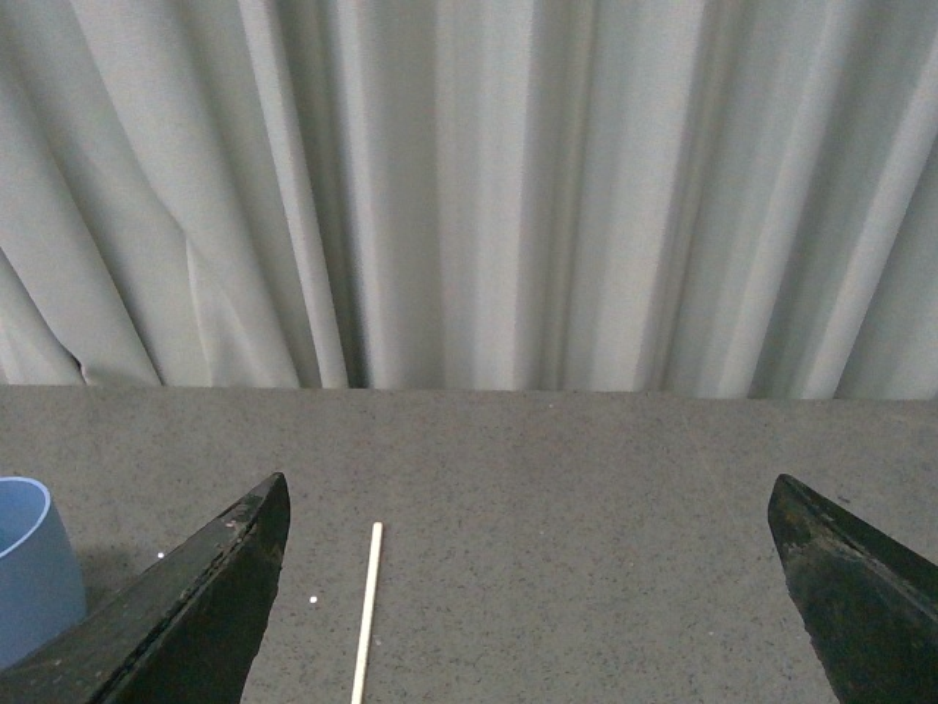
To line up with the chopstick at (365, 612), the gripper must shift left.
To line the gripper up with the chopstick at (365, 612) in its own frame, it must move 28.2 centimetres down.
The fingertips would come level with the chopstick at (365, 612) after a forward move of 18.3 centimetres.
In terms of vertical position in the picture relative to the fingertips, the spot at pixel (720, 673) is further down.
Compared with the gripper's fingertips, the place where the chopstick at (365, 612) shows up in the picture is lower.
